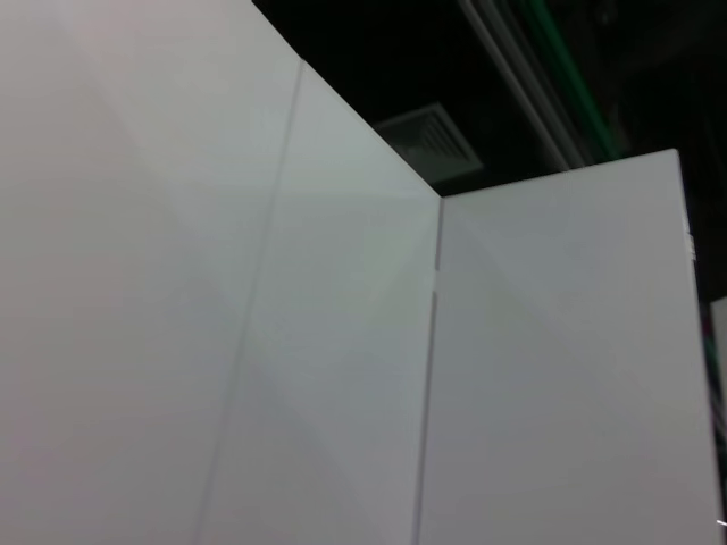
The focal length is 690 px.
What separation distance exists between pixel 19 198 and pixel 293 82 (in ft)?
1.512

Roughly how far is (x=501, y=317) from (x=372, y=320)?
221 mm

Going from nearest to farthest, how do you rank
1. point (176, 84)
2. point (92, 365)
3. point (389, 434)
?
point (92, 365)
point (176, 84)
point (389, 434)

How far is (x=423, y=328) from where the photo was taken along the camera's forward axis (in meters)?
1.074

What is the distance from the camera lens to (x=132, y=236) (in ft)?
2.153

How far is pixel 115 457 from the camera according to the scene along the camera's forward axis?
0.588 metres

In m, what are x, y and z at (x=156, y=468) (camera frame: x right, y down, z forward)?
(-0.177, 0.171, 0.619)

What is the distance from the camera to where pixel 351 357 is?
90.1cm

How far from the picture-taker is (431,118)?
9.561ft

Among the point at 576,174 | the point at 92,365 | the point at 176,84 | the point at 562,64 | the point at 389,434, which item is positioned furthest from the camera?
the point at 562,64

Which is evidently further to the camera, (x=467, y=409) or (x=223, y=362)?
(x=467, y=409)

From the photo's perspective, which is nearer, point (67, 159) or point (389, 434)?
point (67, 159)

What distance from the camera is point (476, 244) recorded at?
1.153 m

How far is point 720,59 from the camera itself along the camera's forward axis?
275.3cm

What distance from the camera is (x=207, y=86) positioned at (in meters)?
0.792

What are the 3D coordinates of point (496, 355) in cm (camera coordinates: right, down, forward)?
(20.8, 11.9, 102.3)

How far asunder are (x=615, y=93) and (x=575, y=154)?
0.316m

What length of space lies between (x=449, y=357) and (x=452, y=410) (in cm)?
8.7

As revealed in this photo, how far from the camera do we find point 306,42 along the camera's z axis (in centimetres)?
263.5

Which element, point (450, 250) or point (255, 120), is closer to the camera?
point (255, 120)

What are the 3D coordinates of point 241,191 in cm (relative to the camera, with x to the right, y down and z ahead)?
(-13.3, -9.8, 80.0)

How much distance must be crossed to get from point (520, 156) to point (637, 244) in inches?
83.06

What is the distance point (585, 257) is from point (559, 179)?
16.9 centimetres
